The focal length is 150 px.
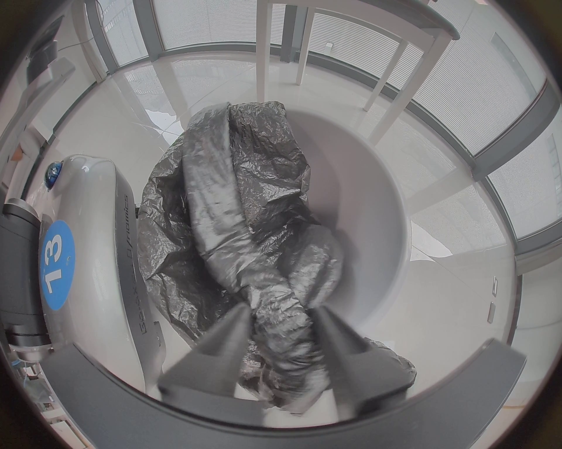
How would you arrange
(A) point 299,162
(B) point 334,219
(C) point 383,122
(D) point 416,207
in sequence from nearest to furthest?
(A) point 299,162
(B) point 334,219
(C) point 383,122
(D) point 416,207

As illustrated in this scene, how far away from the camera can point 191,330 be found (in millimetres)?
76

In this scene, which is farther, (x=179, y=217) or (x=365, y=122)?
(x=365, y=122)

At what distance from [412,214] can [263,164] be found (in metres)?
0.509

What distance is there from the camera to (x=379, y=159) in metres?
0.121

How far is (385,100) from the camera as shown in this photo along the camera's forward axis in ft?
1.981

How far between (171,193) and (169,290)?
0.078m

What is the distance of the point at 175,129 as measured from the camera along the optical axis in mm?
418

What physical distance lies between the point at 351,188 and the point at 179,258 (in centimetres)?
18.4

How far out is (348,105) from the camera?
52.4cm

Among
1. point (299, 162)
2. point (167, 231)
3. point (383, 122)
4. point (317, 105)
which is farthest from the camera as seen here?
point (317, 105)

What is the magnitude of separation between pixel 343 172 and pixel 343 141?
36mm

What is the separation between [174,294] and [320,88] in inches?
34.04

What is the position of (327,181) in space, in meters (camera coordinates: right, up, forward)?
(0.061, 0.058, 0.193)

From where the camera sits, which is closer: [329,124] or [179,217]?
[179,217]

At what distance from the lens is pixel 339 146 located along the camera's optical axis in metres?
0.146

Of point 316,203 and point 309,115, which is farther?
point 316,203

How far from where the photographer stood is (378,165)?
0.123 meters

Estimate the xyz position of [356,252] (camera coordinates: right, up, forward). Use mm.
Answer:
(81, -29, 151)

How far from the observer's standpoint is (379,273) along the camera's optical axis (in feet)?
0.359

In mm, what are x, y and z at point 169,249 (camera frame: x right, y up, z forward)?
(-80, -18, 93)

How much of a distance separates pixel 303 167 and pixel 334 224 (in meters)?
0.111

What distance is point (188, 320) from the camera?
7.9 cm
